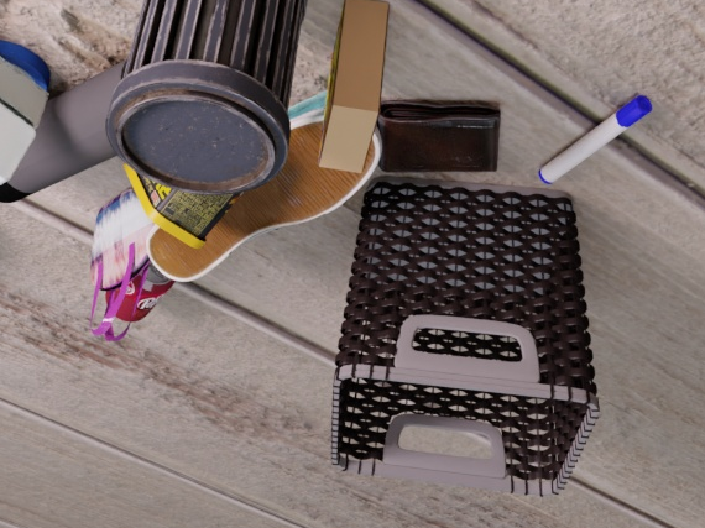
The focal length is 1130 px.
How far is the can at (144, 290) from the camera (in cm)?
143.1
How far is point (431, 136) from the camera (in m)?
1.115
